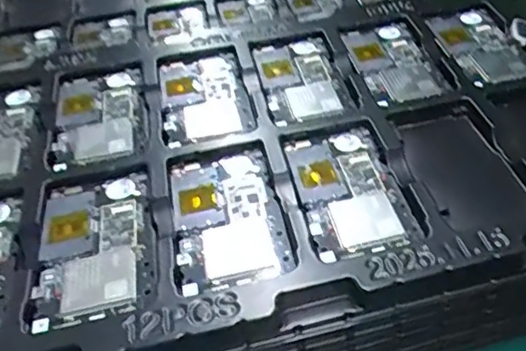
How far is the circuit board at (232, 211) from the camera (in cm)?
39.6
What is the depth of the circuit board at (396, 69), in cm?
52.4
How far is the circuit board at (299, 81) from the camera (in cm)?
51.4
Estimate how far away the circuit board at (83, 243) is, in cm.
37.6
